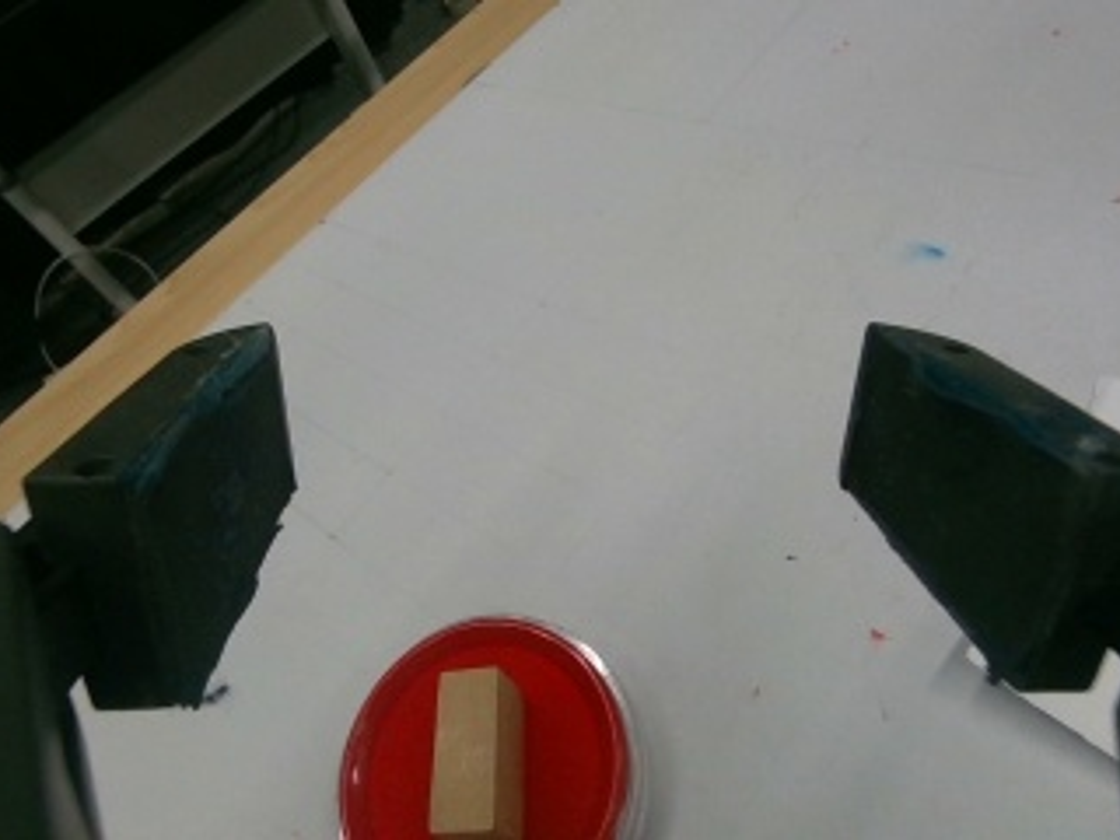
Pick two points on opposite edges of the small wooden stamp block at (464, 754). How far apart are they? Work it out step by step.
Actual size ≈ 2.0 cm
Edges: (435, 754), (519, 754)
Size in the image = 519 − 435 = 84 px
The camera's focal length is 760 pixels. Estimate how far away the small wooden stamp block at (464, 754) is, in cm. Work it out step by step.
Depth = focal length × actual size / size in the image = 760 × 2.0 / 84 = 18.1 cm
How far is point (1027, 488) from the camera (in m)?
0.075
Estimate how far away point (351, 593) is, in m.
0.250
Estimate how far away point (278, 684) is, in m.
0.238
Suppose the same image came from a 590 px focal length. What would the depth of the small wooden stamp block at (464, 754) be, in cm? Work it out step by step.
Depth = focal length × actual size / size in the image = 590 × 2.0 / 84 = 14.0 cm
